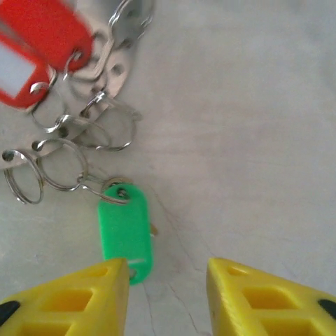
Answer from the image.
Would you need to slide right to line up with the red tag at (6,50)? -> No.
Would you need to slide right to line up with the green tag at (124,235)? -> No.
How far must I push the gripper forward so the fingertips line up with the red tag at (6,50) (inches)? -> Estimated 1.9 inches.
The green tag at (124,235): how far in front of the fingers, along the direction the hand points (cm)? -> Estimated 2.6 centimeters.
